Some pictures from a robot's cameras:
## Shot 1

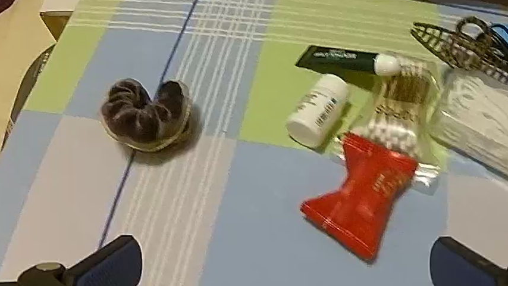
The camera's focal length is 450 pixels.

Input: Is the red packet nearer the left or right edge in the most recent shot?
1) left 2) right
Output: 2
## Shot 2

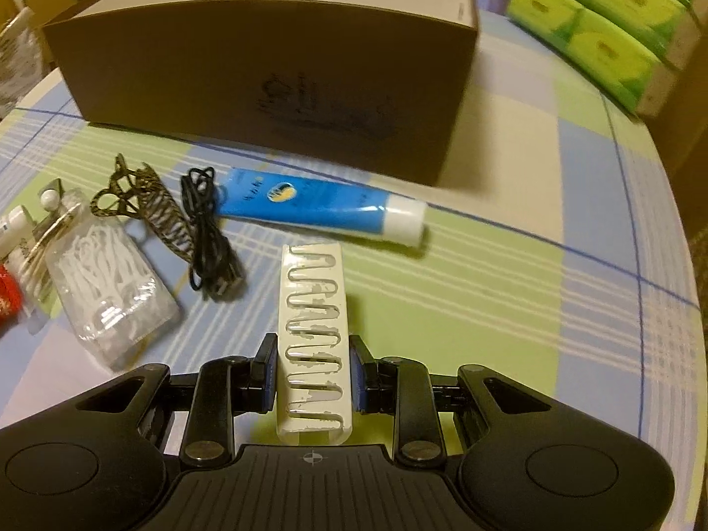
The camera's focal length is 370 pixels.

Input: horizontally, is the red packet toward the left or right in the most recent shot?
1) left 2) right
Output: 1
